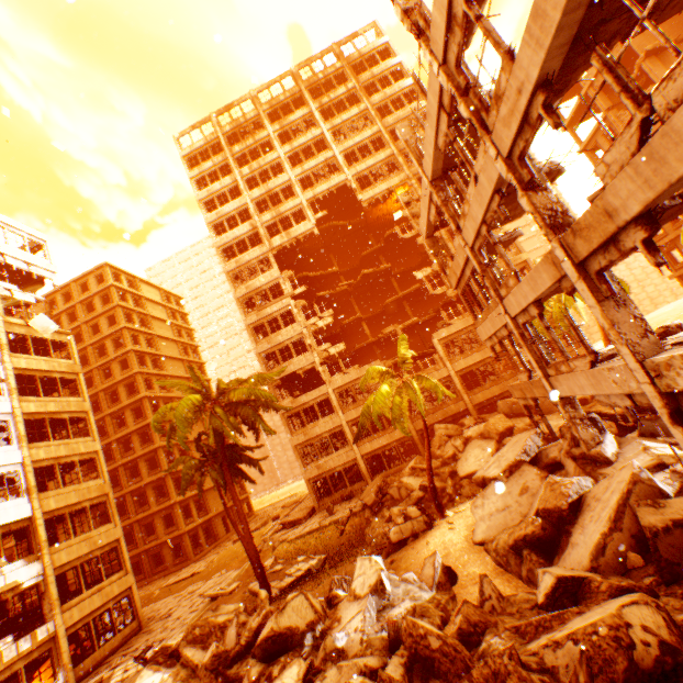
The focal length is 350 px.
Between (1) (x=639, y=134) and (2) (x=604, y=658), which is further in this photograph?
(1) (x=639, y=134)

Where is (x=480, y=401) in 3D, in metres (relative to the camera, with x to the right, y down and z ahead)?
(11.26, 4.83, 28.50)

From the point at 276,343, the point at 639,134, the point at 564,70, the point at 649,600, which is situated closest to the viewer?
the point at 649,600

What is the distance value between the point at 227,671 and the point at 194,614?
14.6m

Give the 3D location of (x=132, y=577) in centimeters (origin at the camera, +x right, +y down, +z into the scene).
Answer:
(-1360, 1529, 2295)

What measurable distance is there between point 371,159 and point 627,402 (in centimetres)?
3220

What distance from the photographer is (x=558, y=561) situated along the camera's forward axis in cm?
833

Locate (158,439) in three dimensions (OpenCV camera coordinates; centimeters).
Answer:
(-2032, 1089, 3914)

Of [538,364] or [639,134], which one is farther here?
[538,364]

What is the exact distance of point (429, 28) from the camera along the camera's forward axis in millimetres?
9052

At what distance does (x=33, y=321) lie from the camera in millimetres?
5213

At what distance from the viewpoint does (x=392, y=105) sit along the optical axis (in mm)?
36422

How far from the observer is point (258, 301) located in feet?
111

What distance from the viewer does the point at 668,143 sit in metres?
4.61

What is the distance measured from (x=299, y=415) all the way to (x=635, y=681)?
33.1 metres

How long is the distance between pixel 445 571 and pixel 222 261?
32.8m

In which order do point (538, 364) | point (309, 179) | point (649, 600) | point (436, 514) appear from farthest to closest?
point (309, 179)
point (436, 514)
point (538, 364)
point (649, 600)

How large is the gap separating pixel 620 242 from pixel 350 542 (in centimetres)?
2017

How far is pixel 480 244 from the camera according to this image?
40.6ft

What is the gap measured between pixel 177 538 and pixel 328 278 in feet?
105

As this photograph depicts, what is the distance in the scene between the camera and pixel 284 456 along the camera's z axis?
7605 cm

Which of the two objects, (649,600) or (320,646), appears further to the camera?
(320,646)

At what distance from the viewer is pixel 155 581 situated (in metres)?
35.5
